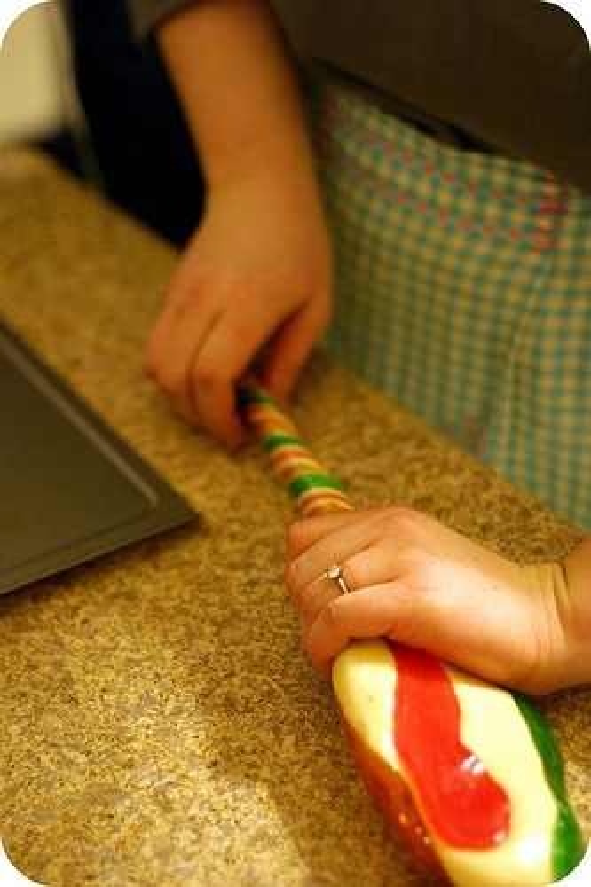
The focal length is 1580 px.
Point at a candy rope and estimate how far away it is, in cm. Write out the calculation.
Position in the image: (291, 456)
Opposite edges: (244, 387), (330, 510)
Size in the image = sqrt((330 - 244)^2 + (510 - 387)^2) = 150 px
Real size ≈ 7.5 cm
Distance from the camera = focal length * real size / size in the image = 1580 * 7.5 / 150 = 79.0 cm
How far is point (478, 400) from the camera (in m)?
0.933
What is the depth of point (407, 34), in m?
0.811
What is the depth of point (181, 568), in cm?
75.8
